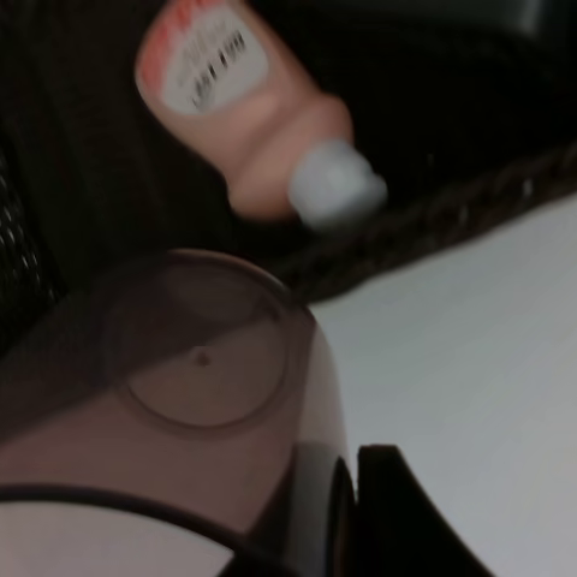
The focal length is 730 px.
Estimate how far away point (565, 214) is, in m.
0.309
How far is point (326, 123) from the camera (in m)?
0.237
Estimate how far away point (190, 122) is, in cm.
26.8
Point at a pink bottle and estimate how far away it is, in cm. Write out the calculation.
Location: (220, 81)
Opposite edges: (208, 159), (308, 75)
Size in the image = √((308 − 208)² + (159 − 75)²) = 131 px
Actual size ≈ 4.7 cm
Distance from the camera = focal length × actual size ÷ size in the image = 730 × 4.7 ÷ 131 = 26.2 cm
